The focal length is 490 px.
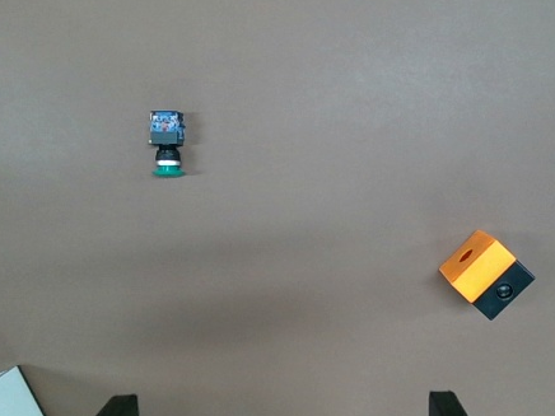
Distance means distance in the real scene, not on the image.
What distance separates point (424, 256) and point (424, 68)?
0.236 m

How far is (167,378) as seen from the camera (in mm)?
691

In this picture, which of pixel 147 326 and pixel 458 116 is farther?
pixel 147 326

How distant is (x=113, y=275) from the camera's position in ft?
2.227

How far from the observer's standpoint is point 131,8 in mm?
626

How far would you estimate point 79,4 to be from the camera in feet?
2.078

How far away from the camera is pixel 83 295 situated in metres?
0.688

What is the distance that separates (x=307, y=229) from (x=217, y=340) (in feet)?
0.649

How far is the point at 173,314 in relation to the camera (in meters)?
0.676

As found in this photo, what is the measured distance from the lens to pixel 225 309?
26.24 inches

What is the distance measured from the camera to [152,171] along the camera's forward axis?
652 mm

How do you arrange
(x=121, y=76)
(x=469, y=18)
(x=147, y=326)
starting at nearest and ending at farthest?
(x=469, y=18), (x=121, y=76), (x=147, y=326)

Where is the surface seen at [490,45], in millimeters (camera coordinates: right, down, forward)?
(257, -197, 579)

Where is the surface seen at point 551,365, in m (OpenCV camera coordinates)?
(0.367, 0.212, 0.623)

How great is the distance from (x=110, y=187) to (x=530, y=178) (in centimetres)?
53.8

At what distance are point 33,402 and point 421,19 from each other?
0.728 m

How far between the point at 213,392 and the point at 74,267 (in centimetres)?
25.4

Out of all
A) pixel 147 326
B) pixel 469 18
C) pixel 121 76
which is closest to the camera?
pixel 469 18

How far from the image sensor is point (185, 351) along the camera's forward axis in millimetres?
682

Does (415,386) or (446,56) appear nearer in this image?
(446,56)

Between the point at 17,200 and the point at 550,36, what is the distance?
0.709m

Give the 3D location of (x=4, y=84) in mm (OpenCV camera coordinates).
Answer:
(-347, -157, 659)

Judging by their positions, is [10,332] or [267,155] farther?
[10,332]
